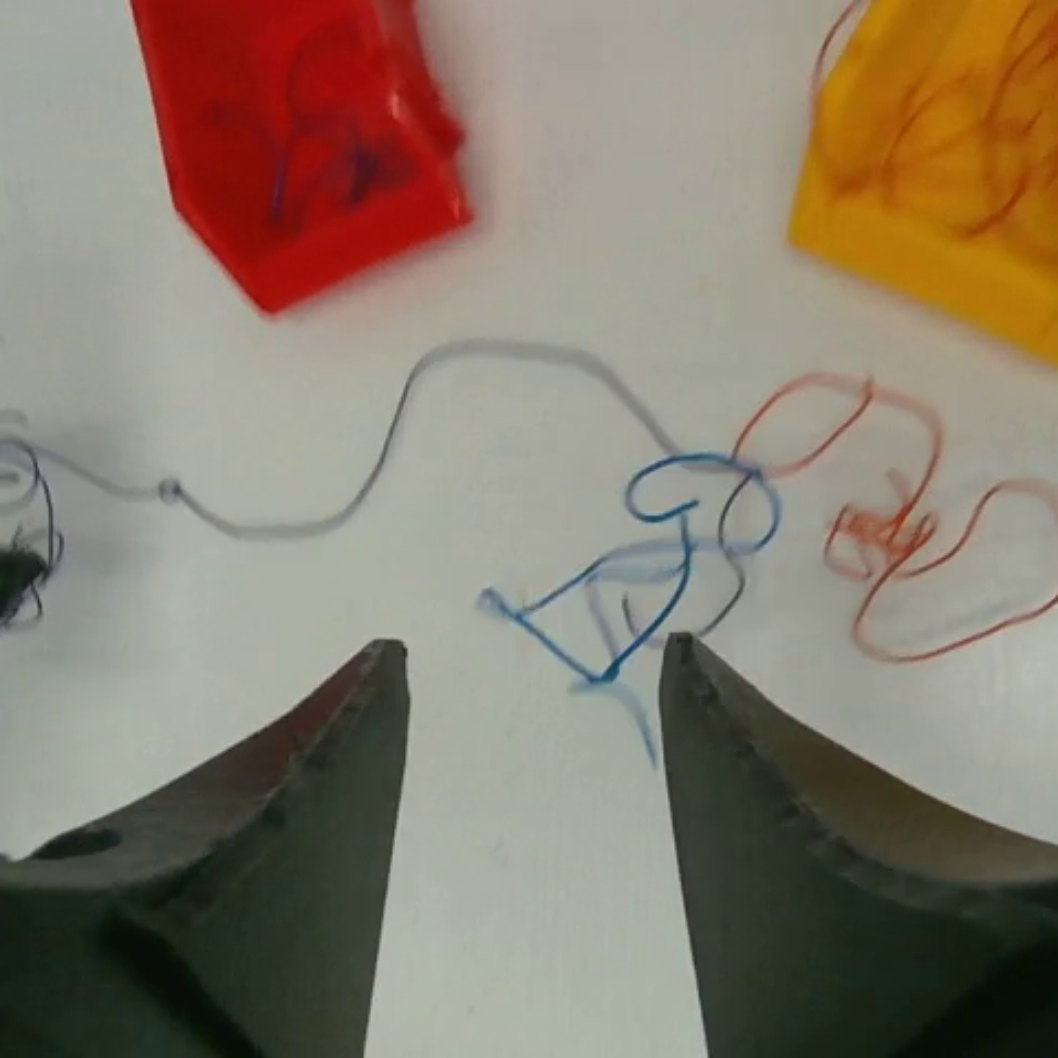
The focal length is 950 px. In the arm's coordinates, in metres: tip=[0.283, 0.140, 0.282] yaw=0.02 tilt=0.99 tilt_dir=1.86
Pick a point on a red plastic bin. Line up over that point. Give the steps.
Red plastic bin: pixel (309, 133)
Spot straight below the gripper: (785, 612)
Offset right in the image ≈ -0.238 m
Offset up in the image ≈ 0.251 m
Image right, in the arm's axes = (cos(yaw), sin(yaw)) = (cos(0.02), sin(0.02)) = (1.000, 0.020)
Image up, in the arm's axes = (-sin(yaw), cos(yaw)) = (-0.020, 1.000)
Move = offset right · image right + offset up · image up = -0.238 · (1.000, 0.020) + 0.251 · (-0.020, 1.000) = (-0.243, 0.246) m
Target = tip + move = (0.283, 0.140) + (-0.243, 0.246) = (0.040, 0.386) m
Distance to move = √((-0.243)² + 0.246²) = 0.346 m
Lined up to begin with (within 0.02 m)? 0.346 ≥ 0.02, so no
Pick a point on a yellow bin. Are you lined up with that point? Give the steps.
Yellow bin: pixel (1023, 120)
Spot straight below the gripper: (785, 612)
Offset right in the image ≈ 0.097 m
Offset up in the image ≈ 0.194 m
Image right, in the arm's axes = (cos(yaw), sin(yaw)) = (cos(0.02), sin(0.02)) = (1.000, 0.020)
Image up, in the arm's axes = (-sin(yaw), cos(yaw)) = (-0.020, 1.000)
Move = offset right · image right + offset up · image up = 0.097 · (1.000, 0.020) + 0.194 · (-0.020, 1.000) = (0.093, 0.196) m
Target = tip + move = (0.283, 0.140) + (0.093, 0.196) = (0.376, 0.336) m
Distance to move = √(0.093² + 0.196²) = 0.217 m
Lined up (within 0.02 m)? 0.217 ≥ 0.02, so no
